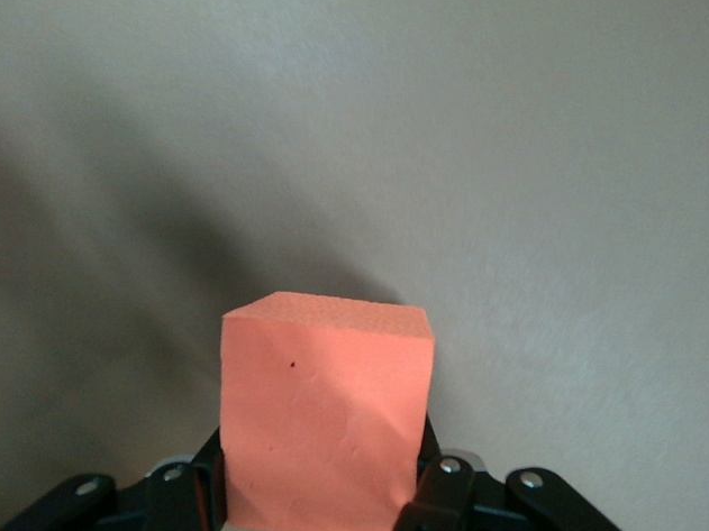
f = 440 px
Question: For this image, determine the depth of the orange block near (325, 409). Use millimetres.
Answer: around 117 millimetres

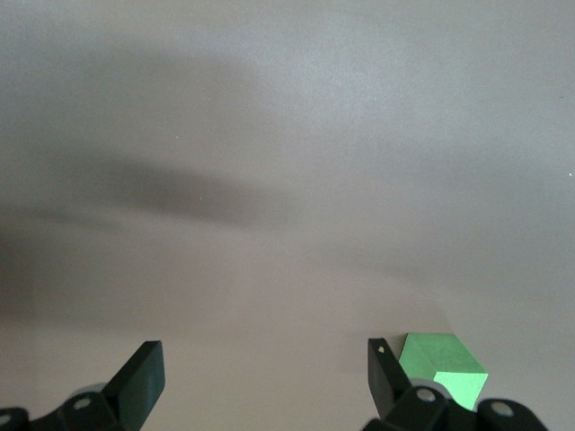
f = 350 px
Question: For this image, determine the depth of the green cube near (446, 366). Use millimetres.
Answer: around 351 millimetres

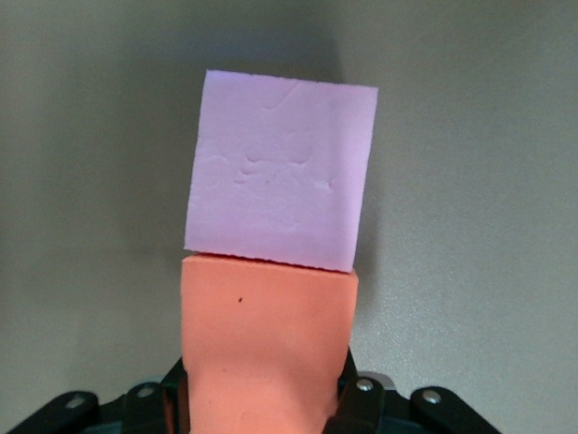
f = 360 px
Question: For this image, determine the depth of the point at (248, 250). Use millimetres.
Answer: around 123 millimetres

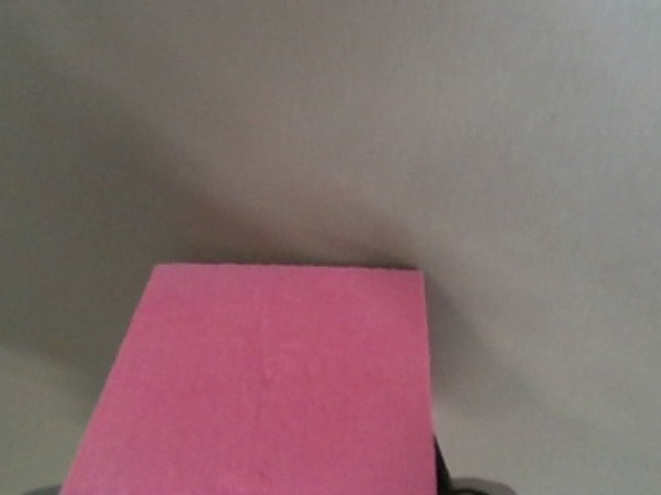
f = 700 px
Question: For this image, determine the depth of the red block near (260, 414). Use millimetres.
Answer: around 122 millimetres

